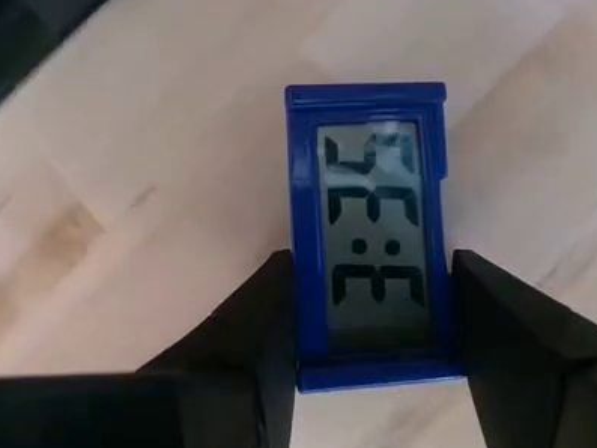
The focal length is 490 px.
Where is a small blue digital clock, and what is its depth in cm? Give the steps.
Position in the image: (373, 224)
Edge pixels: (361, 84), (381, 384)
Size in pixels = √((381 − 361)² + (384 − 84)²) = 301 px
True size ≈ 6.0 cm
Distance from the camera = focal length × true size / size in pixels = 490 × 6.0 / 301 = 9.8 cm
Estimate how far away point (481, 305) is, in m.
0.083
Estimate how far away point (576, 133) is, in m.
0.106
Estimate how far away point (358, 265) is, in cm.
10.0
